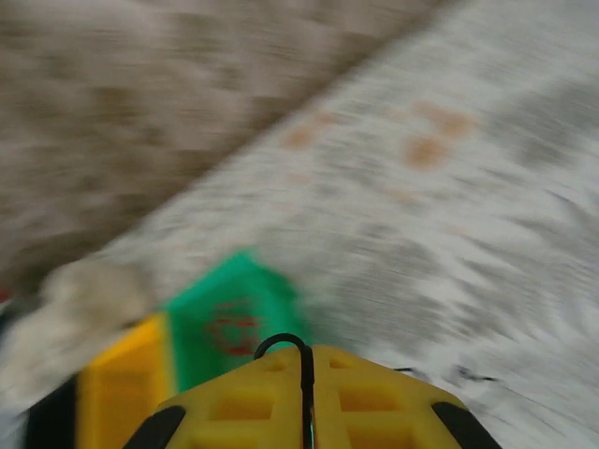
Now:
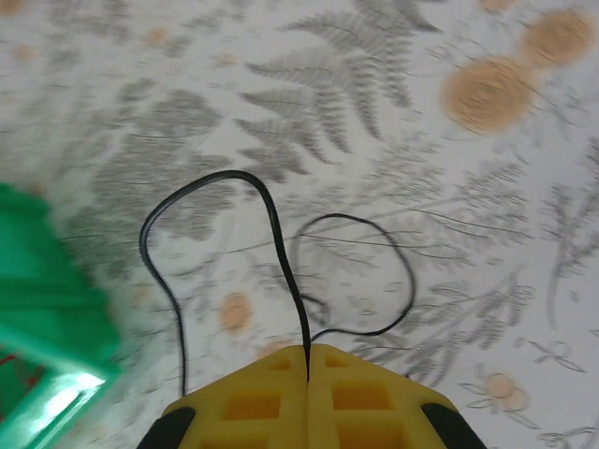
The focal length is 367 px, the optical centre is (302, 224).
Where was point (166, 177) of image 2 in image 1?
[390, 301]
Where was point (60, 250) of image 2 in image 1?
[302, 328]
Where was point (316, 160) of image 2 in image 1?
[517, 329]
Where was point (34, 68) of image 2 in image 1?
[301, 191]
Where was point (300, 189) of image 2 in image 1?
[500, 347]
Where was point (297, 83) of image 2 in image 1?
[508, 264]
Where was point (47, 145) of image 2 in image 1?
[302, 249]
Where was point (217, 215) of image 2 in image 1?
[427, 344]
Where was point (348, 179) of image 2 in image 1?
[543, 353]
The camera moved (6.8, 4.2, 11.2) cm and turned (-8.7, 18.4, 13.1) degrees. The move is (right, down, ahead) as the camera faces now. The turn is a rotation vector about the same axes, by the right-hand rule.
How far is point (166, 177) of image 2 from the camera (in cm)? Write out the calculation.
In image 1: (390, 301)
Lens distortion: small
Without the rotation = (390, 301) rotated by (8.7, -18.4, -13.1) degrees = (279, 235)
Disparity in x = 279 - 166 = 113 px
Pixels from centre = 279 - 302 = -23 px
Depth = (focal length × move right - pixels from centre × move ahead) / disparity = (367 × 6.8 - (-23) × 11.2) / 113 = (2495.6 - (-257.6)) / 113 = 2753.2 / 113 = 24.4 cm
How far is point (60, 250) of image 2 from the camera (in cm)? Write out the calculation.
In image 1: (302, 328)
Lens distortion: small
Without the rotation = (302, 328) rotated by (8.7, -18.4, -13.1) degrees = (201, 284)
Disparity in x = 201 - 60 = 141 px
Pixels from centre = 201 - 302 = -101 px
Depth = (focal length × move right - pixels from centre × move ahead) / disparity = (367 × 6.8 - (-101) × 11.2) / 141 = (2495.6 - (-1131.2)) / 141 = 3626.8 / 141 = 25.7 cm
